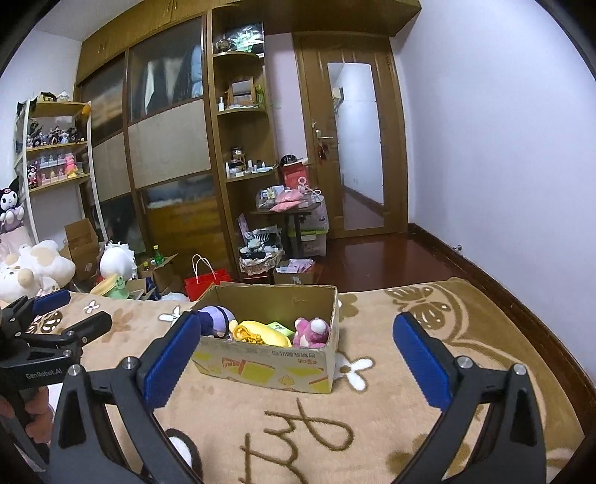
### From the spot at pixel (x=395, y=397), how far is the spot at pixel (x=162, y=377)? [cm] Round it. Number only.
32

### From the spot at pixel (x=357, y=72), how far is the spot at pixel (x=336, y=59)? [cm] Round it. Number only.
22

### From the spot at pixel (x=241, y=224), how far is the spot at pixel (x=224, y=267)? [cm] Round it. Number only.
33

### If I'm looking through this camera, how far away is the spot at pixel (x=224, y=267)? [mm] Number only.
1585

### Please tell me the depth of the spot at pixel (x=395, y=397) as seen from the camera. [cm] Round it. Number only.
26

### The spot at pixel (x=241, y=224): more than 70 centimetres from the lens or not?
yep

